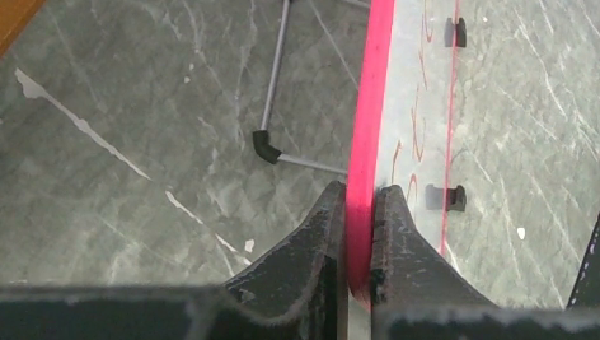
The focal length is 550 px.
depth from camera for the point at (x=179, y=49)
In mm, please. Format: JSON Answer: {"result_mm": 392}
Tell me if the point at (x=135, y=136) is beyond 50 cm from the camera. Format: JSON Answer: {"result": false}
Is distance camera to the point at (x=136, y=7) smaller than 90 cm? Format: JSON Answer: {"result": true}
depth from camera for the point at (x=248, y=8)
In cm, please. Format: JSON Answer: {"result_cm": 42.2}
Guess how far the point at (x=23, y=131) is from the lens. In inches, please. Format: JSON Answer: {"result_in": 13.6}
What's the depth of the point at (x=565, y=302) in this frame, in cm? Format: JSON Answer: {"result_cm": 46.3}
